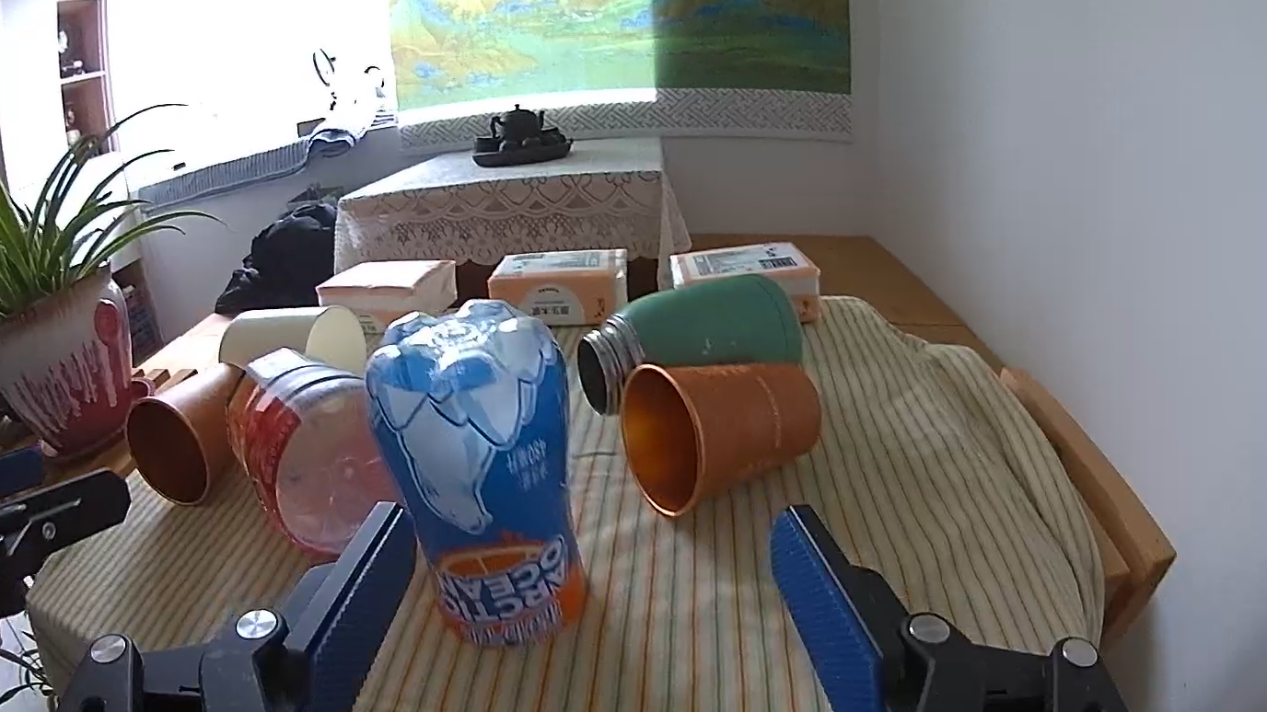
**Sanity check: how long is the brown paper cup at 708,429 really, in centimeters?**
Approx. 10.1 centimeters.

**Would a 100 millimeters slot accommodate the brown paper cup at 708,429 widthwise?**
Yes.

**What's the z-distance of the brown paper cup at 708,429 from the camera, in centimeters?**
Approx. 23.7 centimeters.

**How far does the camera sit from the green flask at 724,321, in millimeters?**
Approx. 309 millimeters.

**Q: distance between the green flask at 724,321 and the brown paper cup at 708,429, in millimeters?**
Approx. 91 millimeters.

